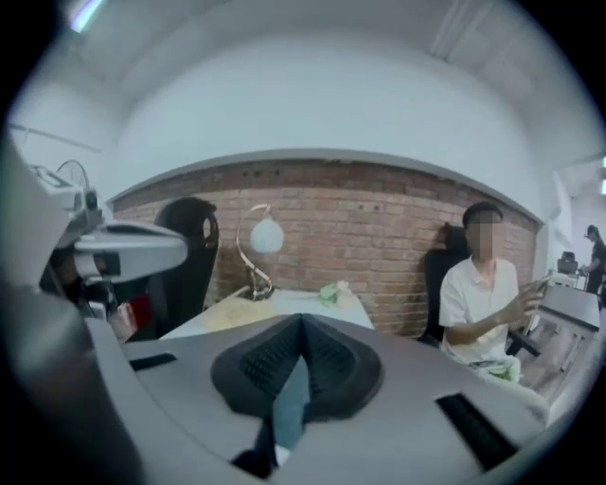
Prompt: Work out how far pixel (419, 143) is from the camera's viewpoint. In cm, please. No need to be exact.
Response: 51 cm, roughly.

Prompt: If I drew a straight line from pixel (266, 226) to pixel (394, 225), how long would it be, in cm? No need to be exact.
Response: ~64 cm

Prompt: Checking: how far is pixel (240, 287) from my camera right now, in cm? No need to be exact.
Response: The camera is 78 cm from pixel (240, 287).

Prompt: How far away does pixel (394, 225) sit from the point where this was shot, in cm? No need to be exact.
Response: 68 cm, roughly.

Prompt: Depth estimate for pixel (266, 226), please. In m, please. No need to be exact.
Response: That's 0.53 m.

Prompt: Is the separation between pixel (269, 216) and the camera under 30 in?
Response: Yes

